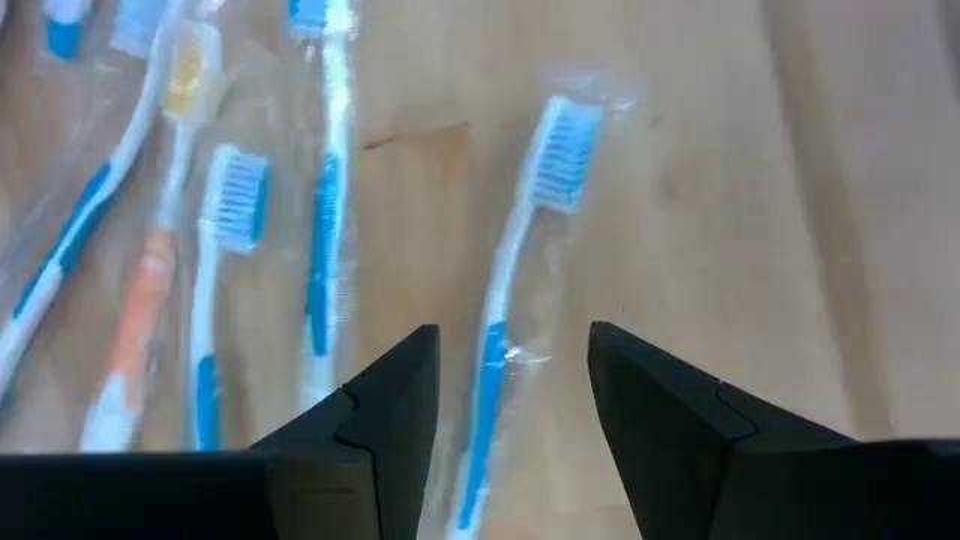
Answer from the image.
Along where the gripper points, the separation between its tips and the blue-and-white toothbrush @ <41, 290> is 5.3cm.
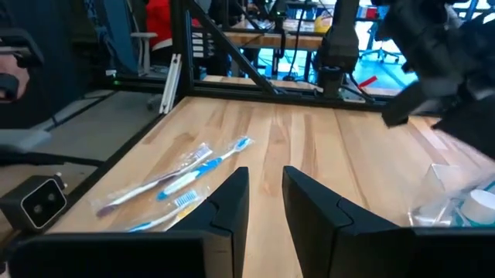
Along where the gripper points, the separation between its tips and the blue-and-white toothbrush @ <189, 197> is 18.1cm.
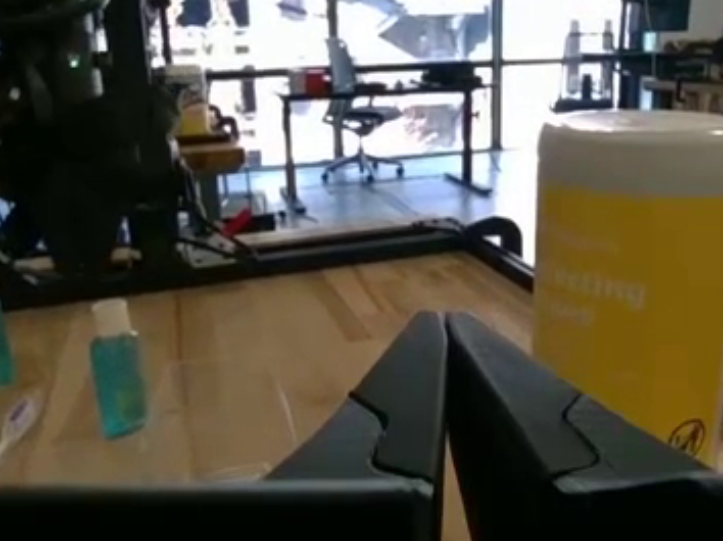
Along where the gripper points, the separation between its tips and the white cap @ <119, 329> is 30.2cm.
